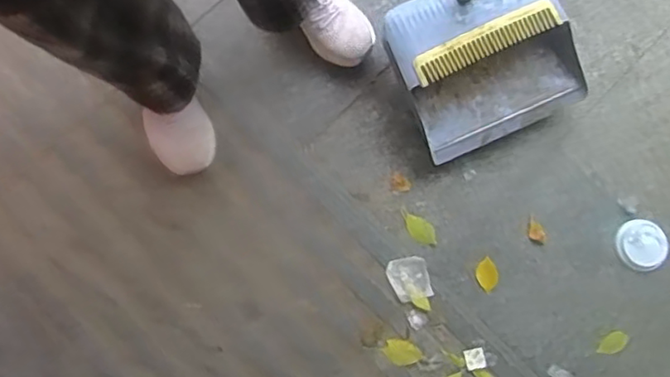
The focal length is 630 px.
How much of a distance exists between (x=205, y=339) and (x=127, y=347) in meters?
0.13

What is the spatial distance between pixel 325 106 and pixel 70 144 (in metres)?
0.45

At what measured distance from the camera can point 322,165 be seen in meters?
1.12

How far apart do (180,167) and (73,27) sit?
0.40m

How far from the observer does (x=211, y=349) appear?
1.06 meters

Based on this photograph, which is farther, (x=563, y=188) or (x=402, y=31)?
(x=563, y=188)

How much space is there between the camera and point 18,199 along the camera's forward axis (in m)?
1.12

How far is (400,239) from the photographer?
1078 millimetres

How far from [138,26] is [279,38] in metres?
0.35

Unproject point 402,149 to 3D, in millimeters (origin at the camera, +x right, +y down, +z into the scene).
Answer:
(119, -68, 1100)

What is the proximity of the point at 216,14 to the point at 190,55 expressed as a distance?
187 millimetres

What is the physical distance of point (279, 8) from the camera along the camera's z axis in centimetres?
93.7

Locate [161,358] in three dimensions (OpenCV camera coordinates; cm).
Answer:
(-28.7, 28.0, 106.8)

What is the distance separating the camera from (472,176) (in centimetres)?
109.6

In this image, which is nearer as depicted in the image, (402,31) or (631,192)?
(402,31)

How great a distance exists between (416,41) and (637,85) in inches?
17.46

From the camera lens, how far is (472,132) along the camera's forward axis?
1040 millimetres

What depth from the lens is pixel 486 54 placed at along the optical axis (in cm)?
101.7

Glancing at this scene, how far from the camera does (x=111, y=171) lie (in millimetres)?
1116

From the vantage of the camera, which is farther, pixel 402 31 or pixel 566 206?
pixel 566 206

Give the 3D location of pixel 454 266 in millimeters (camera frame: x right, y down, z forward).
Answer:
(200, 130, 1061)
